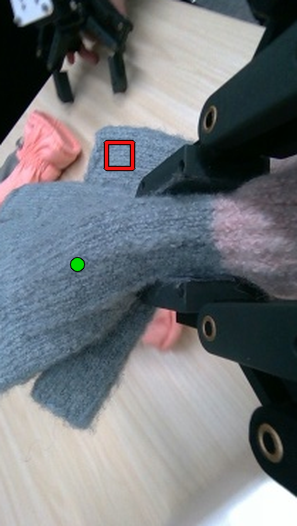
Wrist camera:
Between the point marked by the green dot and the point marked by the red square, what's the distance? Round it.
approx 7 centimetres
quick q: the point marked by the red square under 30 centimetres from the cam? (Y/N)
Y.
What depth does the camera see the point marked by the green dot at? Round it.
9 centimetres from the camera.
